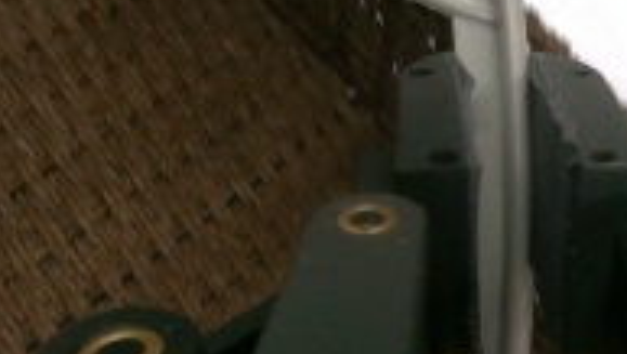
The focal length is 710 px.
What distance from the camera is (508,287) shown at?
0.099 meters

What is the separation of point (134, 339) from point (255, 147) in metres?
0.219

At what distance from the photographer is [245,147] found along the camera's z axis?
287 millimetres

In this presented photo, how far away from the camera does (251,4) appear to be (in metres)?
0.314

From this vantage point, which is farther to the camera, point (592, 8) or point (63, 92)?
point (592, 8)

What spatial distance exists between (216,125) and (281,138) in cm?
2.6

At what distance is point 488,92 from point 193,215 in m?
0.187

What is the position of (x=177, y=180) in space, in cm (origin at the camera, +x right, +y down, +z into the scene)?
(-4.9, 0.1, 28.1)

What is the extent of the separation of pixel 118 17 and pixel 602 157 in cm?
26.4

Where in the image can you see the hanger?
(501, 37)

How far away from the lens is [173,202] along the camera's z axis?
277 millimetres

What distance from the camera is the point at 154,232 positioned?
27.2cm

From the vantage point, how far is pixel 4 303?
0.861 ft

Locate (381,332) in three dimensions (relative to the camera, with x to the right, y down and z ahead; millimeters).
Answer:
(6, 13, 61)

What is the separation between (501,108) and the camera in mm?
102

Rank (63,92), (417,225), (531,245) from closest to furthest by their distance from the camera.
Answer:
(417,225), (531,245), (63,92)

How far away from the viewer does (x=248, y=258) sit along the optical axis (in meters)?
0.269

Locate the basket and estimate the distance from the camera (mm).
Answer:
(60, 118), 292 mm

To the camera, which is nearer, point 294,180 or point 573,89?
point 573,89
